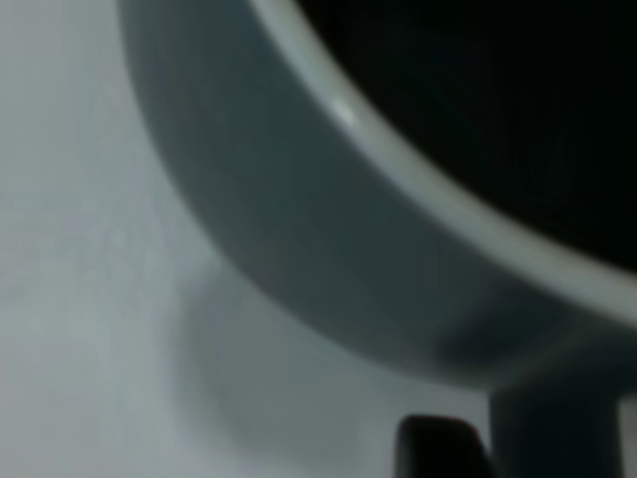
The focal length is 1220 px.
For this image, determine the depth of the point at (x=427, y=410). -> roughly 19.0 centimetres
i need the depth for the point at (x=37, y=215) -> roughly 18.3 centimetres
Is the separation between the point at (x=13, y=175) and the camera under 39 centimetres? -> yep
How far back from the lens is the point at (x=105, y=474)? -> roughly 18.3 centimetres
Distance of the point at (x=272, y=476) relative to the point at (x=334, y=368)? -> roughly 1.9 centimetres
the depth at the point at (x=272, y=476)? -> roughly 18.7 centimetres
